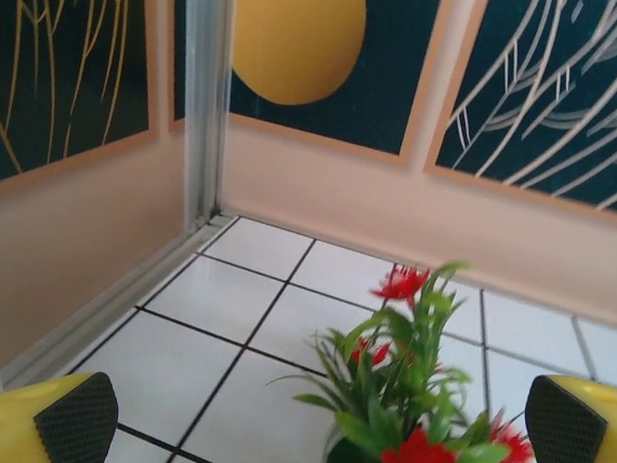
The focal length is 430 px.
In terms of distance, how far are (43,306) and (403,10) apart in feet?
1.436

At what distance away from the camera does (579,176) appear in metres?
0.436

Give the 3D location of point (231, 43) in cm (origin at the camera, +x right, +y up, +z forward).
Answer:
(-8.8, 21.4, 49.1)

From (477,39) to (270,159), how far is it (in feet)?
0.870

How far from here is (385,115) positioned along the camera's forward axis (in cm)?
47.3

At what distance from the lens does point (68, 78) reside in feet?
1.109

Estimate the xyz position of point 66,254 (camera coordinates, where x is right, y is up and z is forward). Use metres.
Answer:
(-0.217, -0.021, 0.385)

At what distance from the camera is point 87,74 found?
0.354 meters

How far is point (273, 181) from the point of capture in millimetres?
550

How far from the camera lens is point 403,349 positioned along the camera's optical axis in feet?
0.649

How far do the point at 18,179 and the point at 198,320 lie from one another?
17.5cm

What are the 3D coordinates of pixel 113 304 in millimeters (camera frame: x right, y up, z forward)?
(-171, -64, 374)

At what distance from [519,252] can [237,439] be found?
1.225ft

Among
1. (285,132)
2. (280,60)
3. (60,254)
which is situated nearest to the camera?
(60,254)

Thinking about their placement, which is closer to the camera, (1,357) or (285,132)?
(1,357)

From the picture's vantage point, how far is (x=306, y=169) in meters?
0.529

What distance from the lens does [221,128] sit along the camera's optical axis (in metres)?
0.531

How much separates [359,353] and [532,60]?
35.7 centimetres

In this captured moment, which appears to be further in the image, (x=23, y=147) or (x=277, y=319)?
(x=277, y=319)

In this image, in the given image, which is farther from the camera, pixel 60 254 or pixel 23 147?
pixel 60 254

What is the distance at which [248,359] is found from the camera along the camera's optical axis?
1.113ft

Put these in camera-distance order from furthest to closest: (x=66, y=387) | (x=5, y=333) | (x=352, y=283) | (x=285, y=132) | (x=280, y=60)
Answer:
(x=285, y=132), (x=280, y=60), (x=352, y=283), (x=5, y=333), (x=66, y=387)

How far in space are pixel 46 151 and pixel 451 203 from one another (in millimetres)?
402
